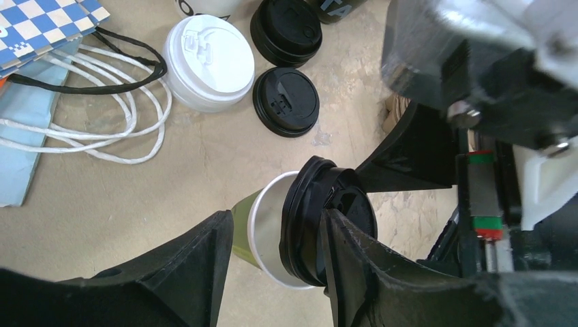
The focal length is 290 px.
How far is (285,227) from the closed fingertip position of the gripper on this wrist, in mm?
26

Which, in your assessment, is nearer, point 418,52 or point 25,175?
point 418,52

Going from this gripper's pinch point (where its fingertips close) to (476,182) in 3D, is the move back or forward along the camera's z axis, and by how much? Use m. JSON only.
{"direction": "back", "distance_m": 0.054}

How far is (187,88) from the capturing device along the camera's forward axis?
273 millimetres

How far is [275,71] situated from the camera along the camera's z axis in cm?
35.0

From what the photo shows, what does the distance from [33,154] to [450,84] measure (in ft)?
0.95

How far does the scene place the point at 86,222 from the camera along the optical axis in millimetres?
244

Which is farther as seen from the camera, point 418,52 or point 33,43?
point 33,43

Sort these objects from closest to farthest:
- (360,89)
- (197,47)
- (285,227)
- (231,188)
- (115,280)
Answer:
1. (115,280)
2. (285,227)
3. (197,47)
4. (231,188)
5. (360,89)

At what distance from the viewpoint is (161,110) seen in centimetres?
28.7

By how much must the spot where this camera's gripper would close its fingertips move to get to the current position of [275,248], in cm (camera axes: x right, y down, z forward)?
(-0.4, 3.0, 4.7)

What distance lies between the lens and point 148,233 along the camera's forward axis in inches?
10.47

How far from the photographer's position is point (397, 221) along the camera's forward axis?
42.8 cm

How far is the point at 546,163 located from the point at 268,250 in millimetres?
158

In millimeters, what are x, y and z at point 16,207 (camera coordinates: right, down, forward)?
(-214, 32, 224)

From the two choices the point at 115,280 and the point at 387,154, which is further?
the point at 387,154

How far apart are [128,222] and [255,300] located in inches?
5.81

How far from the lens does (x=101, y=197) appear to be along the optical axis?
0.830 feet

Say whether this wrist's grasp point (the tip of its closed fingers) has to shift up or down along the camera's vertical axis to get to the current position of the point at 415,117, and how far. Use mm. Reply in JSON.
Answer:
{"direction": "up", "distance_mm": 50}

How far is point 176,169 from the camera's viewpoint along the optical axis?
11.38 inches

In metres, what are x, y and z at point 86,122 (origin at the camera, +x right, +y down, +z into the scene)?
(-0.184, -0.038, 0.257)

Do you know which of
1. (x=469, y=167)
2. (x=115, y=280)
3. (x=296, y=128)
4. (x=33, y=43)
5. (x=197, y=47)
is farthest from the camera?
(x=296, y=128)

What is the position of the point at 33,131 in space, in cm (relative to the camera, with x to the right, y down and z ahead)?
(-20.7, -2.8, 23.1)

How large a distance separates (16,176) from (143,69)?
0.454 ft

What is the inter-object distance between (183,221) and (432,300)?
27.3cm

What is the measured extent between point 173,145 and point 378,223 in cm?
28.5

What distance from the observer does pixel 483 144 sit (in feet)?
0.34
